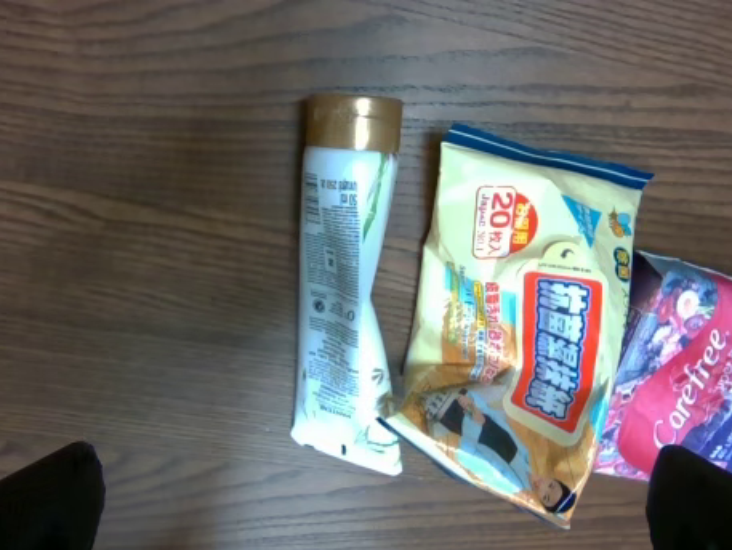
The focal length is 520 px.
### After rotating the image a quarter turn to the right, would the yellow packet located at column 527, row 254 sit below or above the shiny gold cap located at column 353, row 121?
Below.

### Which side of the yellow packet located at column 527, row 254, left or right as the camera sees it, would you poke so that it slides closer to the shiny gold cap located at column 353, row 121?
Right.

